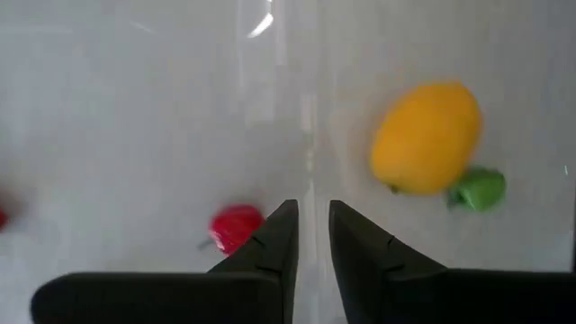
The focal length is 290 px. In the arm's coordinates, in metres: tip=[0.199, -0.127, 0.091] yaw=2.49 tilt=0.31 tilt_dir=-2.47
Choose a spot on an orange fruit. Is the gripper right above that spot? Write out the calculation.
Orange fruit: pixel (426, 138)
Where the gripper would land: (293, 183)
Offset right in the image ≈ 0.070 m
Offset up in the image ≈ 0.031 m
Image right, in the arm's axes = (cos(yaw), sin(yaw)) = (cos(2.49), sin(2.49)) = (-0.795, 0.606)
Image up, in the arm's axes = (-sin(yaw), cos(yaw)) = (-0.606, -0.795)
Move = offset right · image right + offset up · image up = 0.070 · (-0.795, 0.606) + 0.031 · (-0.606, -0.795) = (-0.074, 0.018) m
Target = tip + move = (0.199, -0.127) + (-0.074, 0.018) = (0.125, -0.109) m
Length of the move = √((-0.074)² + 0.018²) = 0.076 m
Lined up (within 0.02 m)? 0.076 ≥ 0.02, so no
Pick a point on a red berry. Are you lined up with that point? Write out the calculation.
Red berry: pixel (236, 224)
Where the gripper would land: (293, 183)
Offset right in the image ≈ -0.040 m
Offset up in the image ≈ -0.024 m
Image right, in the arm's axes = (cos(yaw), sin(yaw)) = (cos(2.49), sin(2.49)) = (-0.795, 0.606)
Image up, in the arm's axes = (-sin(yaw), cos(yaw)) = (-0.606, -0.795)
Move = offset right · image right + offset up · image up = -0.040 · (-0.795, 0.606) + (-0.024) · (-0.606, -0.795) = (0.046, -0.005) m
Target = tip + move = (0.199, -0.127) + (0.046, -0.005) = (0.245, -0.132) m
Length of the move = √(0.046² + (-0.005)²) = 0.046 m
Lined up (within 0.02 m)? 0.046 ≥ 0.02, so no
